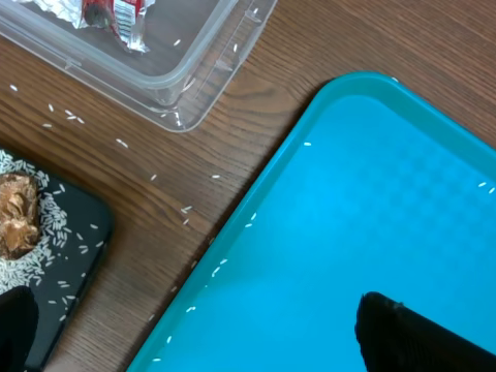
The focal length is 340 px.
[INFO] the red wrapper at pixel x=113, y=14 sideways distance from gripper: left by 2 inches
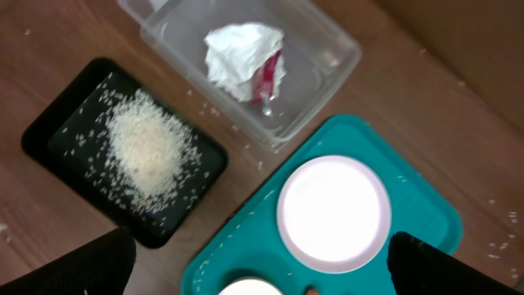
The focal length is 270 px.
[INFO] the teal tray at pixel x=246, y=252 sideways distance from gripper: left by 1 inch
